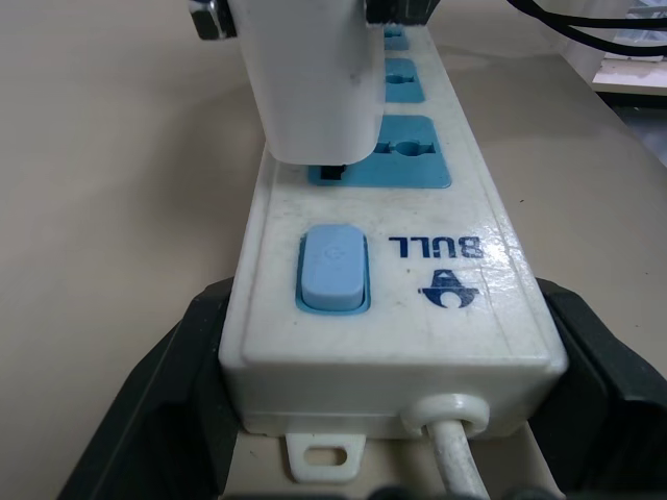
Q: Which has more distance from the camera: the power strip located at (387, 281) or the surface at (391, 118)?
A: The surface at (391, 118) is the farther one.
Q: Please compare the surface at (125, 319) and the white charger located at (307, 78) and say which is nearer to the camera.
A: It's the white charger located at (307, 78).
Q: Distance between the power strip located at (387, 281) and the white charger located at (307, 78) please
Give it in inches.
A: Around 1.5 inches.
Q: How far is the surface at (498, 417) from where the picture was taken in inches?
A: 3.0 inches from the camera.
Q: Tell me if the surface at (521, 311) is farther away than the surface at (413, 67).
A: no
